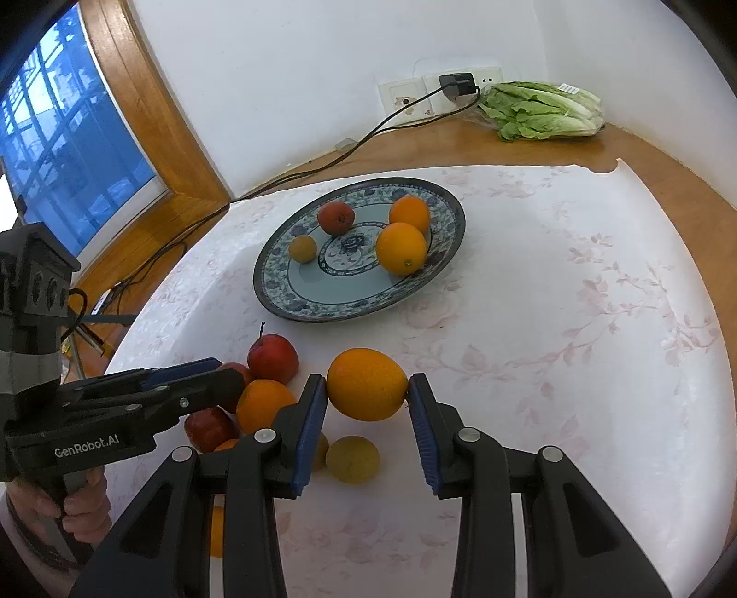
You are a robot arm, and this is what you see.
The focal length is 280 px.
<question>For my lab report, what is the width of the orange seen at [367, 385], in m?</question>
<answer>Around 0.034m, I'd say.</answer>
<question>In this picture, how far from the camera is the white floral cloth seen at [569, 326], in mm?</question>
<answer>It's 131mm away.</answer>
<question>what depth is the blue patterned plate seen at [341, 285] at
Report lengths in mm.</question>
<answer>Maybe 205mm.</answer>
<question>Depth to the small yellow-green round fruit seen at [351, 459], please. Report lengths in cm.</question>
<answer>It's 11.3cm away.</answer>
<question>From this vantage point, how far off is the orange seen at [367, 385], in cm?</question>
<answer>Depth: 11.1cm.</answer>
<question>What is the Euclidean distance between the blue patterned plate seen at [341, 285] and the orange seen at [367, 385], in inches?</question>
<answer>4.2in or so.</answer>
